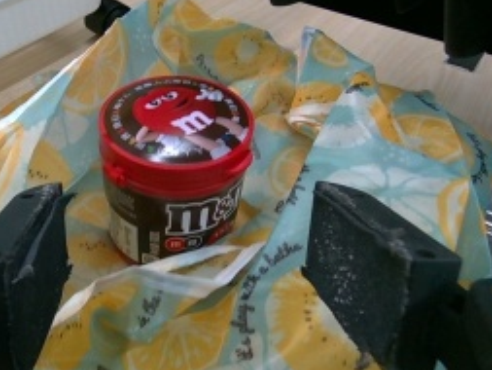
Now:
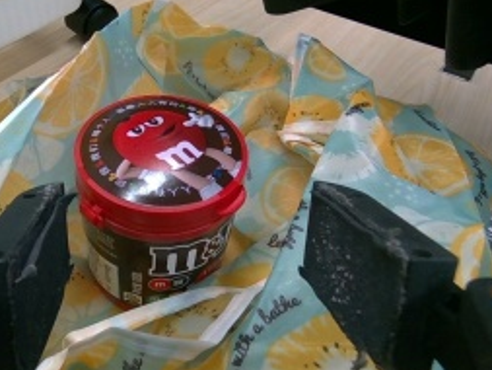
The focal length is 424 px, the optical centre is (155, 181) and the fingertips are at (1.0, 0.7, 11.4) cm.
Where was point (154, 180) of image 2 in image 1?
[170, 143]
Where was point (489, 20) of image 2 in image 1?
[485, 8]
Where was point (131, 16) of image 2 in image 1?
[147, 7]
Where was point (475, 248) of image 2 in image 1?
[460, 197]
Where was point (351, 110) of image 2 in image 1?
[350, 88]
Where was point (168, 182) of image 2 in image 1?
[182, 144]
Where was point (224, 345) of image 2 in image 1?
[234, 288]
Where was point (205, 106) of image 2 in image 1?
[215, 84]
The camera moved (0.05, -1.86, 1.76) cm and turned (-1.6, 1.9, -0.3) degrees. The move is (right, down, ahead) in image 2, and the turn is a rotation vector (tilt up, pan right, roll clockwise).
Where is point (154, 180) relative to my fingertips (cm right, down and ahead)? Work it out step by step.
In image 1: (170, 143)
Lens distortion: small
With the camera's turn undone = (170, 143) rotated by (1.6, -1.9, 0.3) degrees = (156, 131)
Shift in y = 131 − 180 = -49 px
Pixels from centre = 131 − 181 = -50 px
Depth = (focal length × move down − pixels from centre × move ahead) ÷ shift = (424 × (-1.86) − (-50) × 1.76) ÷ (-49) = (-788.64 − (-88)) ÷ (-49) = -700.64 ÷ (-49) = 14.3 cm
Right of the camera = (x − centre x) × depth ÷ focal length = (154 − 155) × 14.3 ÷ 424 = 0.0 cm
Down from the camera = (y − centre y) × depth ÷ focal length = (180 − 181) × 14.3 ÷ 424 = 0.0 cm
Offset = (right, down, depth) − fingertips = (0.0, 0.0, 14.3) − (1.0, 0.7, 11.4) = (-1.0, -0.7, 2.9) cm
Between the fingers? no
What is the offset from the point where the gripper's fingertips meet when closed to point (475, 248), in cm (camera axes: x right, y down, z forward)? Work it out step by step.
In image 1: (460, 197)
Lens distortion: small
With the camera's turn undone = (460, 197) rotated by (1.6, -1.9, 0.3) degrees = (439, 186)
Shift in y = 186 − 248 = -62 px
Pixels from centre = 186 − 181 = 5 px
Depth = (focal length × move down − pixels from centre × move ahead) ÷ shift = (424 × (-1.86) − 5 × 1.76) ÷ (-62) = (-788.64 − 8.8) ÷ (-62) = -797.44 ÷ (-62) = 12.9 cm
Right of the camera ≈ 9.9 cm
Down from the camera ≈ 2.1 cm
Offset = (right, down, depth) − fingertips = (9.9, 2.1, 12.9) − (1.0, 0.7, 11.4) = (8.9, 1.4, 1.5) cm
Between the fingers? no
